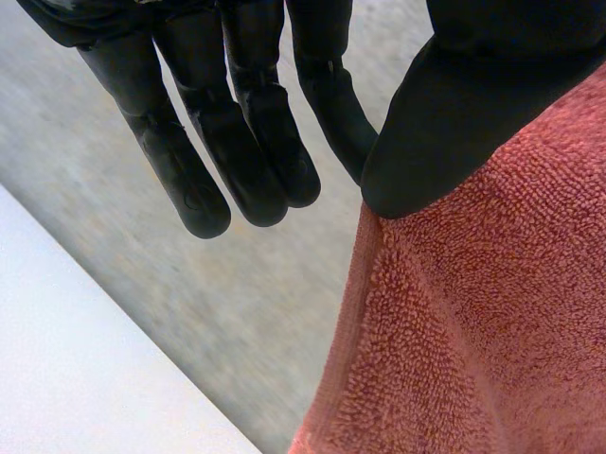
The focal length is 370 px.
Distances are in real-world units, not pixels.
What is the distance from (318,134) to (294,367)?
1.481ft

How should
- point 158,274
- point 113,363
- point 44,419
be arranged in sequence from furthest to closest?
point 158,274
point 113,363
point 44,419

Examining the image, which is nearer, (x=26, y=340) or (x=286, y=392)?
(x=26, y=340)

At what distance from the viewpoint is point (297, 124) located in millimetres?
724

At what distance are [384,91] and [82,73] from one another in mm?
587

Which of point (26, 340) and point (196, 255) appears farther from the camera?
point (196, 255)

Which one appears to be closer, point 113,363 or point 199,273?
point 113,363

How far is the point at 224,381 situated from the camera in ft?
2.308

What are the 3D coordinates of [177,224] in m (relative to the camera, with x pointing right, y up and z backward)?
(-0.241, 0.011, -0.708)

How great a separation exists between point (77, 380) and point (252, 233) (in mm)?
359

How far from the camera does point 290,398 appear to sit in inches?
27.83

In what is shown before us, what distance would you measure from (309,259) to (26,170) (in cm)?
56.6

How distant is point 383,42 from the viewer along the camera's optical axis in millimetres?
735

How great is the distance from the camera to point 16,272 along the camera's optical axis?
0.593 meters

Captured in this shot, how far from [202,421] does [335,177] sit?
0.495m

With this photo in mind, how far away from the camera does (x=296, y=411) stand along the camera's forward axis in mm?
707

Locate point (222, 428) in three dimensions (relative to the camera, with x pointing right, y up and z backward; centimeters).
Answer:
(-14.3, -34.9, -64.7)

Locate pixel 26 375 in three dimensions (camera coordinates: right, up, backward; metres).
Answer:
(-0.349, -0.184, -0.464)

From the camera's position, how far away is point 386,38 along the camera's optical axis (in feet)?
2.414

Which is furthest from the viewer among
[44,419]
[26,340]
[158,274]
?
[158,274]

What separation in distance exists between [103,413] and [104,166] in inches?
17.29

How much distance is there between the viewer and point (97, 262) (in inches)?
27.65

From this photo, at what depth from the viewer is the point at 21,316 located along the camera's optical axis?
526 millimetres
